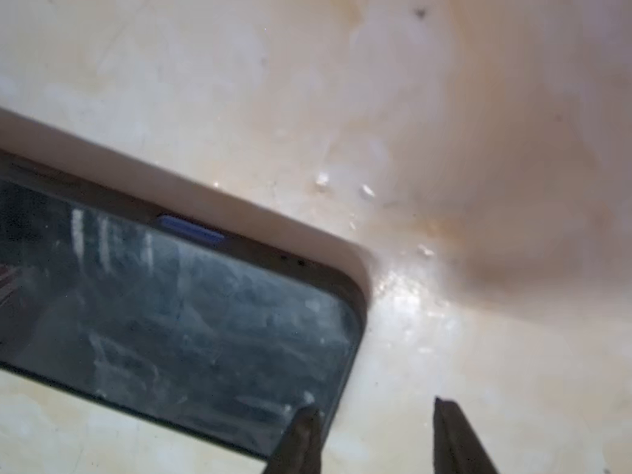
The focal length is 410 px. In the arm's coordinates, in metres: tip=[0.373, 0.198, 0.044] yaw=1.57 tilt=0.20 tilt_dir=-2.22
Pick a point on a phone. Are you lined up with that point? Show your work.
Phone: pixel (98, 294)
Spot straight below the gripper: (388, 346)
Gap right in the picture ≈ -0.085 m
Gap up in the picture ≈ 0.016 m
Picture right, in the arm's axes = (cos(yaw), sin(yaw)) = (cos(1.57), sin(1.57)) = (0.001, 1.000)
Picture up, in the arm's axes = (-sin(yaw), cos(yaw)) = (-1.000, 0.001)
Move = gap right × picture right + gap up × picture up = -0.085 × (0.001, 1.000) + 0.016 × (-1.000, 0.001) = (-0.016, -0.085) m
New position = tip + move = (0.373, 0.198) + (-0.016, -0.085) = (0.357, 0.113) m
Length of the move = √((-0.016)² + (-0.085)²) = 0.086 m
Lined up (within 0.02 m)? 0.086 ≥ 0.02, so no
